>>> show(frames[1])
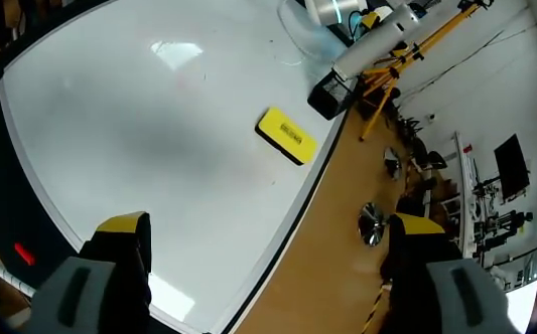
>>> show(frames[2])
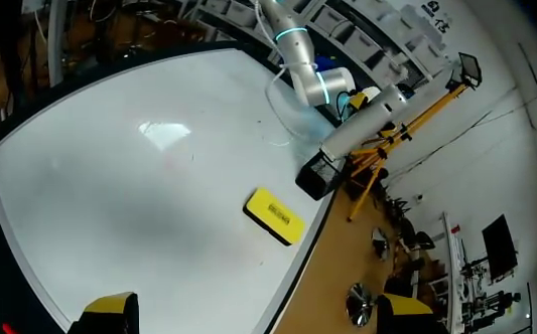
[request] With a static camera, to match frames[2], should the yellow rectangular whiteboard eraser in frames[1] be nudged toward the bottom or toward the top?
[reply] Toward the bottom.
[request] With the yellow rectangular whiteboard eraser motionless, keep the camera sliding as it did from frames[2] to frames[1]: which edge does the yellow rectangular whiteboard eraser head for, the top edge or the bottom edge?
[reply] The top edge.
